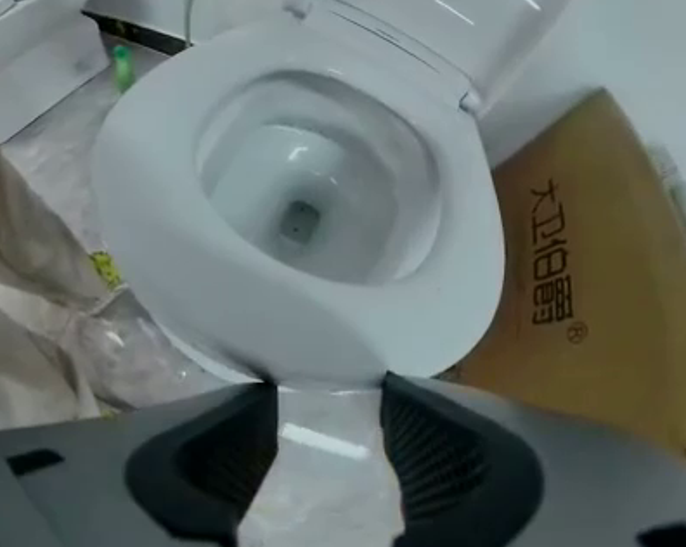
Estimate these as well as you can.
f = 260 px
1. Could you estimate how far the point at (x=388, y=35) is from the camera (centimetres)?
Approximately 31.2 centimetres.
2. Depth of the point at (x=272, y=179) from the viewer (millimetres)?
Approximately 463 millimetres.
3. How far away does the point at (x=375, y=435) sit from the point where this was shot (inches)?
Approximately 24.3 inches.
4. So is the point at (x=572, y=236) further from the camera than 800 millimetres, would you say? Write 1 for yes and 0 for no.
0
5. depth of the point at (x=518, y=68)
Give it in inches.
Approximately 11.8 inches.
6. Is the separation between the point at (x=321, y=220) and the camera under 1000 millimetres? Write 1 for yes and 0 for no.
1
